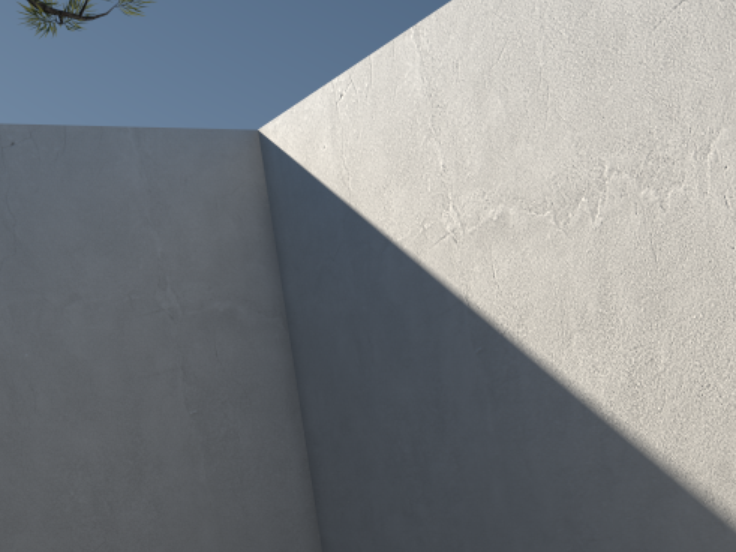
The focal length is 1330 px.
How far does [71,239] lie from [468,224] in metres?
1.73

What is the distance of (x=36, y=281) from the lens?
17.9 ft

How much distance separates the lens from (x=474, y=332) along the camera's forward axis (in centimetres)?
494

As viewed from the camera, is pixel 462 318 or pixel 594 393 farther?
pixel 462 318

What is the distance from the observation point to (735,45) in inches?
155

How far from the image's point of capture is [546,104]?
459 centimetres

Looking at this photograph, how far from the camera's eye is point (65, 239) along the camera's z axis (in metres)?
5.57

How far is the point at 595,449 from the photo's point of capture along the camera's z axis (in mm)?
4417

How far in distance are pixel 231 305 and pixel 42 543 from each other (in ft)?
4.49

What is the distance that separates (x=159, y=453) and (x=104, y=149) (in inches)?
51.8

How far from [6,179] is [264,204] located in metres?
1.19

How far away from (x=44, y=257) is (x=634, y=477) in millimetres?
2624

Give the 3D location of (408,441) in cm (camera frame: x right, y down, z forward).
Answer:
(16, 66, 531)

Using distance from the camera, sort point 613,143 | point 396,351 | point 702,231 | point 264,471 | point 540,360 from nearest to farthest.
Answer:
point 702,231 < point 613,143 < point 540,360 < point 396,351 < point 264,471

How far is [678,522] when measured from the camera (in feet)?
13.5

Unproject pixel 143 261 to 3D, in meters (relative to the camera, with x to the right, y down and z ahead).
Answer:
(-0.96, -0.06, 5.74)

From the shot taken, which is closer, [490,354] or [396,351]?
[490,354]

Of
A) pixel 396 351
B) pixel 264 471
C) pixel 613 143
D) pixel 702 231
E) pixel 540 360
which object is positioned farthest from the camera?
pixel 264 471

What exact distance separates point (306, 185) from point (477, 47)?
126 cm

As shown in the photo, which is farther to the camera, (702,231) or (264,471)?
(264,471)

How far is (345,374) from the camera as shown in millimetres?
5679

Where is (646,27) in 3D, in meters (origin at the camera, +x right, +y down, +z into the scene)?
(0.85, -0.75, 4.21)

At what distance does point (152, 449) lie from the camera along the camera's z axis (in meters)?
5.57
